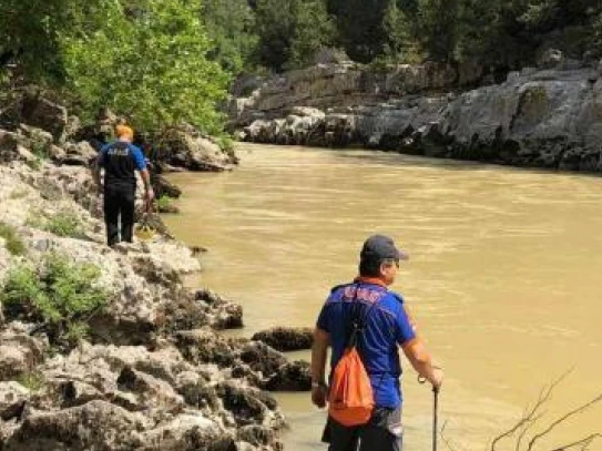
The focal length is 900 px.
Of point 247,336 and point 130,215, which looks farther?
point 130,215

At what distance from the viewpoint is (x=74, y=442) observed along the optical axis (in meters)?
5.71

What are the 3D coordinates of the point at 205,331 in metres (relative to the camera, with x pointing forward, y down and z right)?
(9.46, 1.09, -0.96)

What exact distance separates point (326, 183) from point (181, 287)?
20.3 metres

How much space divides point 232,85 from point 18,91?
171 feet

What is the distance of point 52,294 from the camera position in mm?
8372

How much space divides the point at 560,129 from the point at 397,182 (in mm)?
11718

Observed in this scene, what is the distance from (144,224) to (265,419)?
28.2 ft

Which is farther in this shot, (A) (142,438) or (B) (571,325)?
(B) (571,325)

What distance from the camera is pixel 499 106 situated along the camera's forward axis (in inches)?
1726

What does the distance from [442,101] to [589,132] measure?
1486 cm

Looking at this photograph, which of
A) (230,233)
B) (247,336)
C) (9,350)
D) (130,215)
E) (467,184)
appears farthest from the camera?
(467,184)

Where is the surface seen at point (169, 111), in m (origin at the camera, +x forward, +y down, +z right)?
(30.05, -3.76, -4.29)

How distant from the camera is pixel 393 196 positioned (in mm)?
27576

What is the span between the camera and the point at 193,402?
7.14 meters

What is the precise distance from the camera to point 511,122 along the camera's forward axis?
140 ft

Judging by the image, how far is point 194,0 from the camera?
32068 mm

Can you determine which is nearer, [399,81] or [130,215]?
[130,215]

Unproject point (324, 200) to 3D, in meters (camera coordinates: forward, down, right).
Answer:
(25.88, -0.73, 0.68)

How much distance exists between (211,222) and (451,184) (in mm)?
13752

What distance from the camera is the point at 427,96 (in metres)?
56.9

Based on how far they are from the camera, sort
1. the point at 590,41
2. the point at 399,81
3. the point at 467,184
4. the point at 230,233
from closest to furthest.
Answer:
the point at 230,233
the point at 467,184
the point at 590,41
the point at 399,81

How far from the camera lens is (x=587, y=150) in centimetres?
3824
